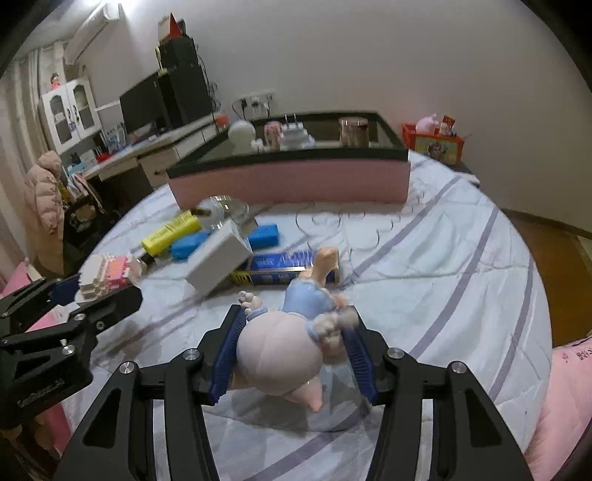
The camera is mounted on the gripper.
**Question:** How far back from the lens is pixel (344, 142)?
**Answer:** About 11.7 inches.

**Question:** What's the depth to pixel (128, 215)?
**Answer:** 11.9 inches or so.

**Question:** Along the viewing direction, how far away is pixel (238, 172)?
**Answer:** 8.9 inches, roughly.

